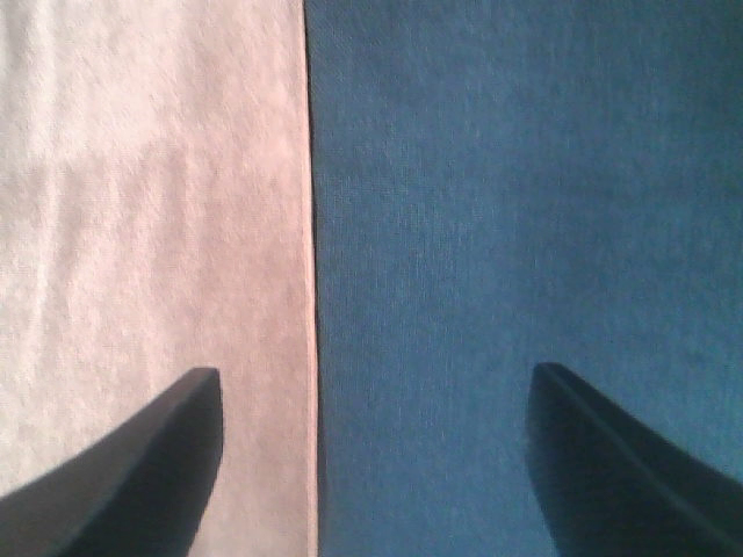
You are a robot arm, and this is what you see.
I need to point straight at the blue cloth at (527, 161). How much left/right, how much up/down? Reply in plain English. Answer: To face the blue cloth at (527, 161) head-on, the hand should translate 7.1 cm right and 2.1 cm up.
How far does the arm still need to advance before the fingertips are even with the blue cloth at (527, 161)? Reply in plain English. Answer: Along the gripper's pointing direction, the blue cloth at (527, 161) lies ahead of the fingertips by 15.1 cm.
